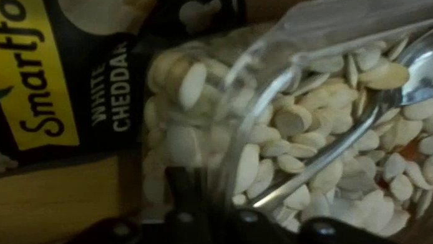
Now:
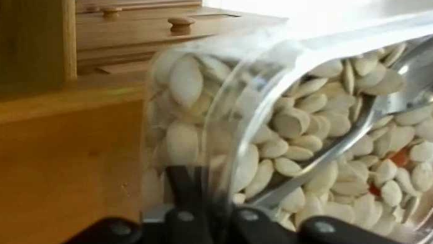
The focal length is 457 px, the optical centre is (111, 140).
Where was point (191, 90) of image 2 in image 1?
moved
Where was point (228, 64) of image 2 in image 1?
moved
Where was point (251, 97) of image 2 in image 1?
moved
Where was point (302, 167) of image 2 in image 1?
moved
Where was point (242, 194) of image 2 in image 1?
moved
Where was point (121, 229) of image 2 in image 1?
on the gripper
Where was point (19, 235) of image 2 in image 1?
out of view
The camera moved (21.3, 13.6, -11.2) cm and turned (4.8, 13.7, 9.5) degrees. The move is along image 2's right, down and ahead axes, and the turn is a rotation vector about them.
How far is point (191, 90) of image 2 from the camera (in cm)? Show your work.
Same point in image 1: it moved, so can't triangulate
Depth: about 15.8 cm
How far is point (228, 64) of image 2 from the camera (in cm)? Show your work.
Same point in image 1: it moved, so can't triangulate
Depth: about 15.2 cm
